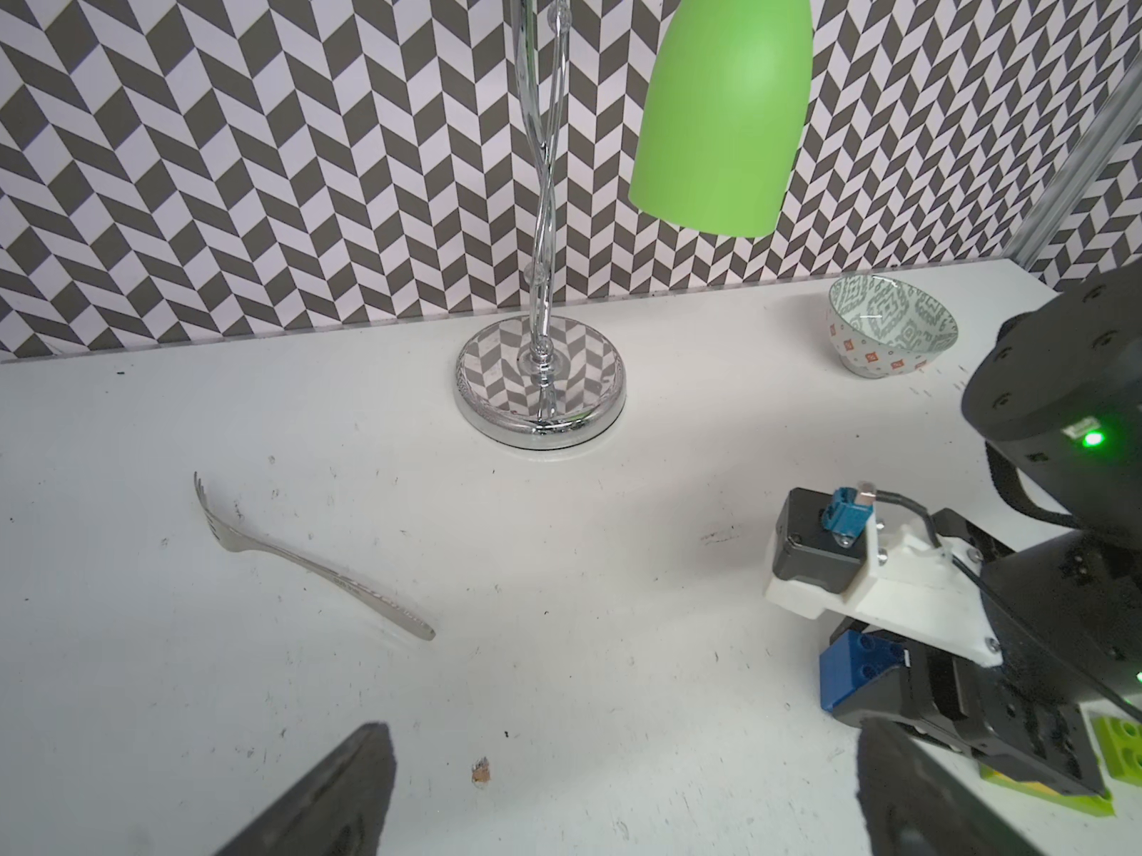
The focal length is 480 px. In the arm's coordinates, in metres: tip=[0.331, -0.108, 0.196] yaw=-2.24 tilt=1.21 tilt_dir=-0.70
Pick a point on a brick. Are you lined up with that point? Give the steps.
Brick: pixel (851, 662)
Going straight down, the gripper lands at: (564, 837)
Offset right in the image ≈ 0.151 m
Offset up in the image ≈ 0.071 m
Image right, in the arm's axes = (cos(yaw), sin(yaw)) = (cos(-2.24), sin(-2.24)) = (-0.620, -0.784)
Image up, in the arm's axes = (-sin(yaw), cos(yaw)) = (0.784, -0.620)
Move = offset right * image right + offset up * image up = 0.151 * (-0.620, -0.784) + 0.071 * (0.784, -0.620) = (-0.038, -0.162) m
Goal = tip + move = (0.331, -0.108) + (-0.038, -0.162) = (0.293, -0.270) m
Distance to move = sqrt((-0.038)^2 + (-0.162)^2) = 0.166 m
Lined up (within 0.02 m)? 0.166 >= 0.02, so no
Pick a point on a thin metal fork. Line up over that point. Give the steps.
Thin metal fork: pixel (312, 566)
Going straight down, the gripper lands at: (564, 837)
Offset right in the image ≈ -0.159 m
Offset up in the image ≈ 0.123 m
Image right, in the arm's axes = (cos(yaw), sin(yaw)) = (cos(-2.24), sin(-2.24)) = (-0.620, -0.784)
Image up, in the arm's axes = (-sin(yaw), cos(yaw)) = (0.784, -0.620)
Move = offset right * image right + offset up * image up = -0.159 * (-0.620, -0.784) + 0.123 * (0.784, -0.620) = (0.195, 0.048) m
Goal = tip + move = (0.331, -0.108) + (0.195, 0.048) = (0.526, -0.060) m
Distance to move = sqrt(0.195^2 + 0.048^2) = 0.201 m
Lined up before moving (within 0.02 m)? 0.201 >= 0.02, so no
